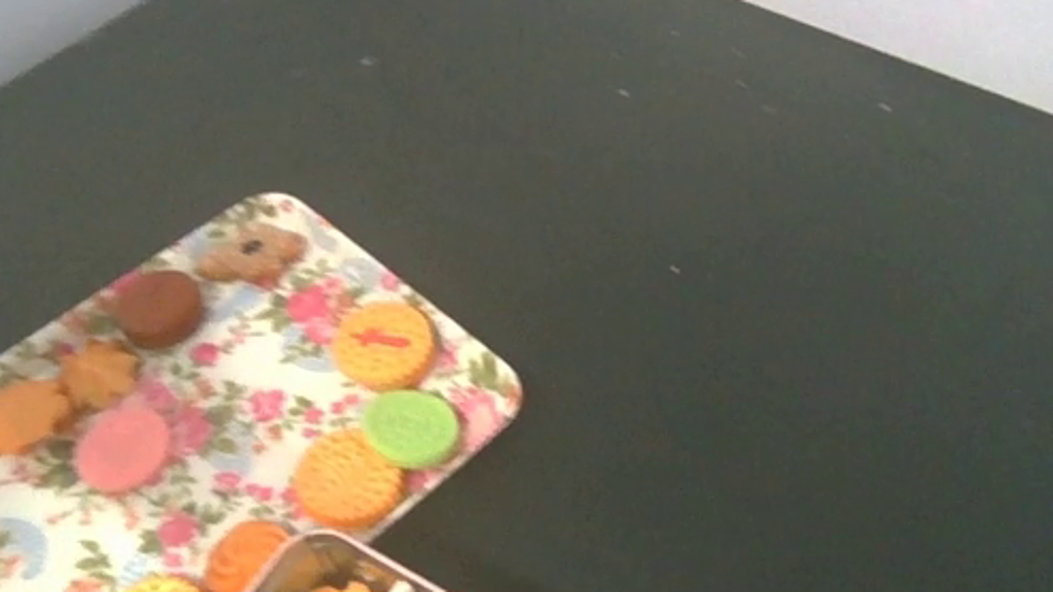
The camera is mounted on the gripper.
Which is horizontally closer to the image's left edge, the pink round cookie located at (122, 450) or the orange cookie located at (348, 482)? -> the pink round cookie
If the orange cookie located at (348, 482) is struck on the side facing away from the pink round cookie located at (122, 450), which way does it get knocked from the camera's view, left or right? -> left
